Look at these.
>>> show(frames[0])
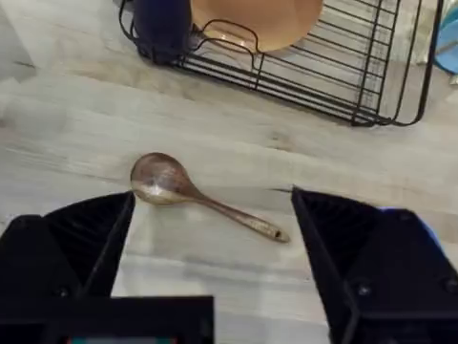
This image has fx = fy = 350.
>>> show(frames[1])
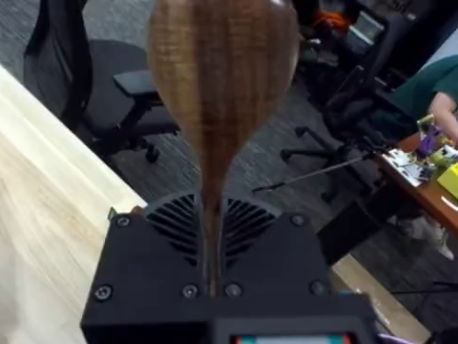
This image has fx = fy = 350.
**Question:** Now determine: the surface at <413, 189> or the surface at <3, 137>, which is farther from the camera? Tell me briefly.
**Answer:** the surface at <413, 189>

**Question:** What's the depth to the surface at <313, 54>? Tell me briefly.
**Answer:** The surface at <313, 54> sits about 126.0 inches away.

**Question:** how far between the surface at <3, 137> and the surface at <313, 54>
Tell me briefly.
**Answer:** Around 121.9 inches.

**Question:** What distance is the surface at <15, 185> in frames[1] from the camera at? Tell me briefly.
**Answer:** Roughly 17.4 inches from the viewpoint.

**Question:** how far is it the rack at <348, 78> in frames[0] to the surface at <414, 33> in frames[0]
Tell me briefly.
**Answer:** Close to 4.3 inches.

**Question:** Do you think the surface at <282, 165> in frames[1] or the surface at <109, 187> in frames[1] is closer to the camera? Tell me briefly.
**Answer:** Going with the surface at <109, 187> in frames[1].

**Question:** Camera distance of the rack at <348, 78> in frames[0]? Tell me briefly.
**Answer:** It's about 21.9 inches away.

